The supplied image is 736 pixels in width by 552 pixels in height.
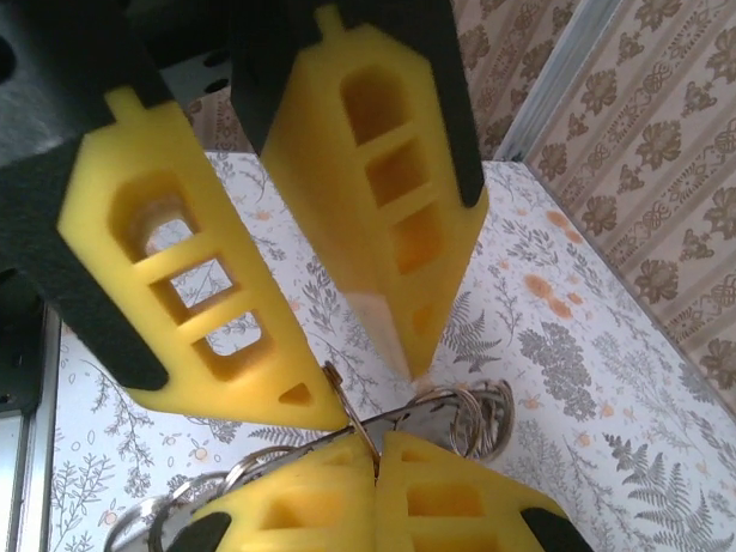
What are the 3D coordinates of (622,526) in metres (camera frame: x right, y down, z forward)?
(0.238, 0.234, 0.430)

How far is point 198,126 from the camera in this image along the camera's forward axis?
2.198ft

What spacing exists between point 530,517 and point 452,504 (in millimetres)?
14

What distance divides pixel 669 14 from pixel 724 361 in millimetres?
474

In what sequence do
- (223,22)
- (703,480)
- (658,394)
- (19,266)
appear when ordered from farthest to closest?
(658,394)
(703,480)
(223,22)
(19,266)

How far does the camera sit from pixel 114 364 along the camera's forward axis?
65 mm

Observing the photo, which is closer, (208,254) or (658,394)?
(208,254)

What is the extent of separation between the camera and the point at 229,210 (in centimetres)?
6.5

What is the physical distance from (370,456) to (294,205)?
5.5cm

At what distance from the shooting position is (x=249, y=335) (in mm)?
455

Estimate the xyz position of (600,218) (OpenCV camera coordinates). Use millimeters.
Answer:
(382, -94, 765)

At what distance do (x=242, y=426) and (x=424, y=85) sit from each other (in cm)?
37.7

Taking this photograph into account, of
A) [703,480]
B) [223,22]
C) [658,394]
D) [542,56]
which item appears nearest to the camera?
[223,22]

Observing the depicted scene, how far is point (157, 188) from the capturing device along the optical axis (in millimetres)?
64

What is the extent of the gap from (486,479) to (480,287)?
53.7cm

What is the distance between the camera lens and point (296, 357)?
0.077 m

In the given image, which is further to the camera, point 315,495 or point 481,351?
point 481,351

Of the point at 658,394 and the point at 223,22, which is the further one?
the point at 658,394

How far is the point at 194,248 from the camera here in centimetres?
6.4

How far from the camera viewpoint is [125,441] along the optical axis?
1.187ft

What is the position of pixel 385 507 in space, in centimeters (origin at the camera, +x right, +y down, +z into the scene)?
(0.2, 3.2, 6.5)

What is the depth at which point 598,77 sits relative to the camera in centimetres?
74.5

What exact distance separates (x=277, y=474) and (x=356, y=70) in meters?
0.063
